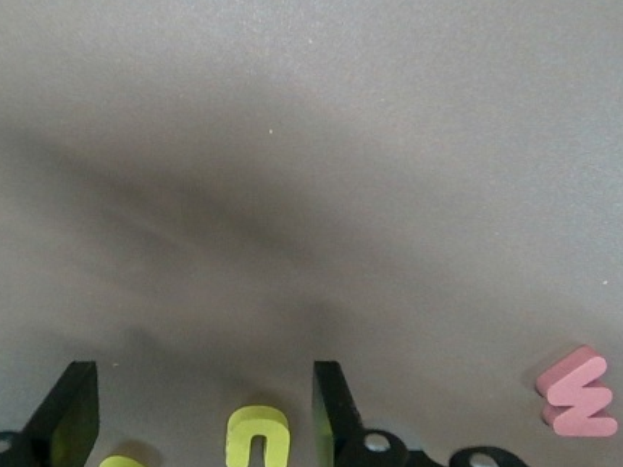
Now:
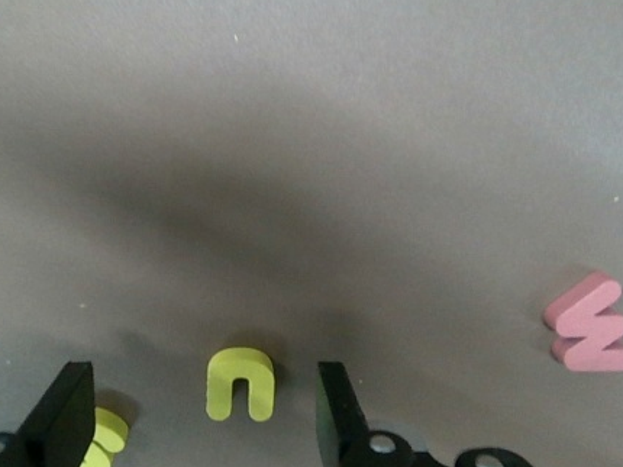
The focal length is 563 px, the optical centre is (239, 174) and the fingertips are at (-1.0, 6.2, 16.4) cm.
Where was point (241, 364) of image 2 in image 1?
[259, 422]
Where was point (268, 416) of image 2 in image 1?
out of view
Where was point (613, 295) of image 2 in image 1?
[600, 369]
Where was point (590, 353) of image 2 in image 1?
[577, 420]
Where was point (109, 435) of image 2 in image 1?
out of view
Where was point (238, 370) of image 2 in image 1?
[256, 427]
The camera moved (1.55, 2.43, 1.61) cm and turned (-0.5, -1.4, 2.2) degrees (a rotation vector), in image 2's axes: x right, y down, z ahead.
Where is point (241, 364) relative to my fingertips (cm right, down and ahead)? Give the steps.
Same point in image 1: (259, 422)
Lens distortion: small
Without the rotation = (259, 422) rotated by (0.5, 1.4, -2.2) degrees = (282, 415)
Parallax in y = 415 - 364 = 51 px
Pixels from centre = 415 - 174 = 241 px
Depth = (focal length * move down - pixels from centre * move ahead) / parallax = (563 * 2.43 - 241 * 1.61) / 51 = (1368.09 - 388.01) / 51 = 980.08 / 51 = 19.2 cm
Right of the camera = (x - centre x) * depth / focal length = (241 - 239) * 19.2 / 563 = 0.1 cm
Down from the camera = (y - centre y) * depth / focal length = (364 - 174) * 19.2 / 563 = 6.5 cm
Offset = (right, down, depth) - fingertips = (0.1, 6.5, 19.2) - (-1.0, 6.2, 16.4) = (1.1, 0.3, 2.8) cm
Is that point where the fingertips would close? no
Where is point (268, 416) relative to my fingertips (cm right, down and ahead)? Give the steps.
Same point in image 1: out of view, so can't triangulate
Depth ~ 19.4 cm
Right of the camera = (x - centre x) * depth / focal length = (268 - 239) * 19.4 / 563 = 1.0 cm
Down from the camera = (y - centre y) * depth / focal length = (416 - 174) * 19.4 / 563 = 8.3 cm
Offset = (right, down, depth) - fingertips = (1.0, 8.3, 19.4) - (-1.0, 6.2, 16.4) = (2.0, 2.1, 3.0) cm
Is that point where the fingertips would close? no
